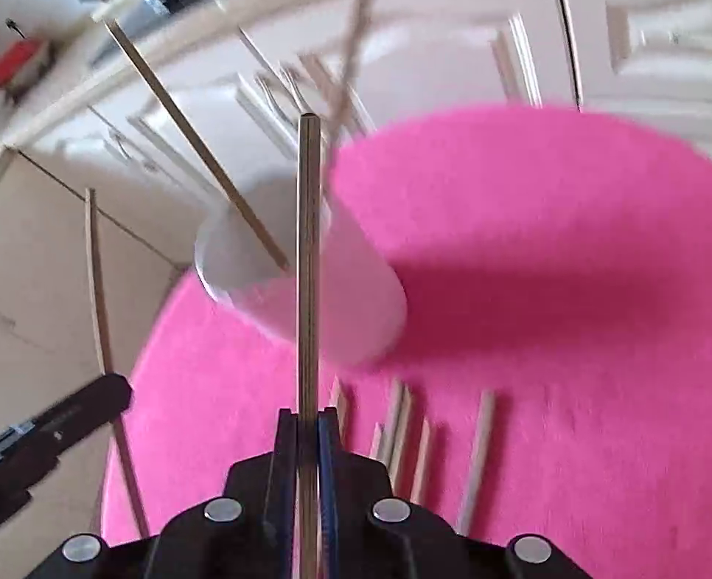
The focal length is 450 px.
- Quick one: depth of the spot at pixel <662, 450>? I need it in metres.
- 0.188 meters
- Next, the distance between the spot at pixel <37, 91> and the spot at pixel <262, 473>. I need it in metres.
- 1.402 meters
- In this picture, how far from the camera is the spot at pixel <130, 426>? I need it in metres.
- 0.350 meters
